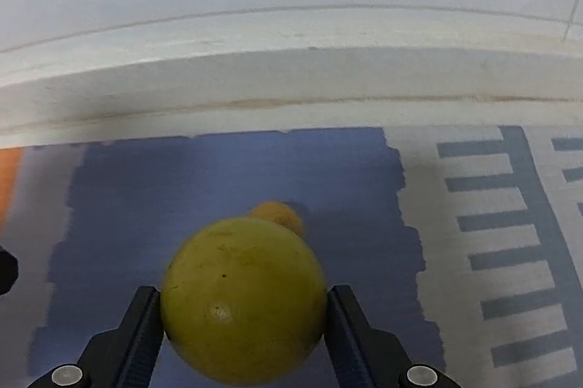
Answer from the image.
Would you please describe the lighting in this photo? The lighting is rather dim and soft, with muted colours.
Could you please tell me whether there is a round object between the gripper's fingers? Yes, there is a round object between the gripper's fingers.
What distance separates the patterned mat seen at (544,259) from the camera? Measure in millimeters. 183 mm
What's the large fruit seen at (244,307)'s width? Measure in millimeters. 46 mm
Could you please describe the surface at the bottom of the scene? A patterned blue and grey cloth or mat
